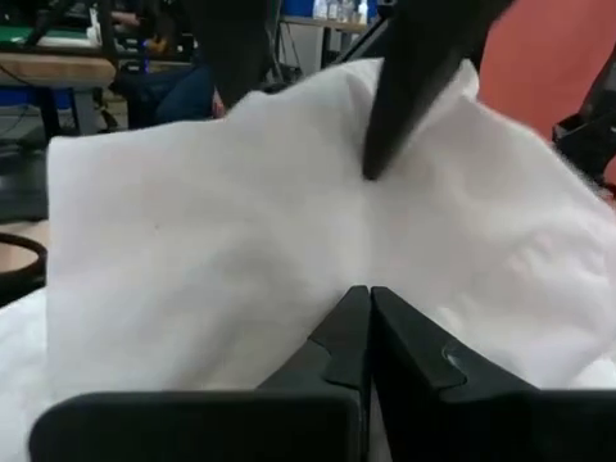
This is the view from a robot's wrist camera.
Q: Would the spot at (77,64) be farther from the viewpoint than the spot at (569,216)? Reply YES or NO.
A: YES
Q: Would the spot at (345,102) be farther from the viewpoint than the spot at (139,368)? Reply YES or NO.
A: YES
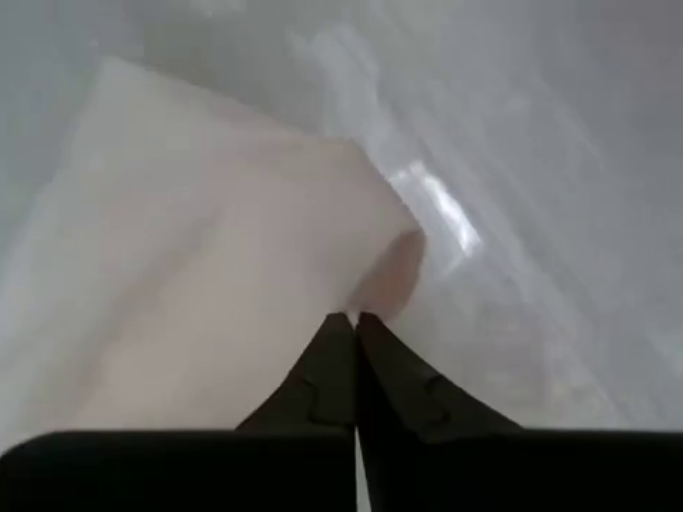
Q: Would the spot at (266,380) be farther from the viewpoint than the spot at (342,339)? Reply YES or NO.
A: YES
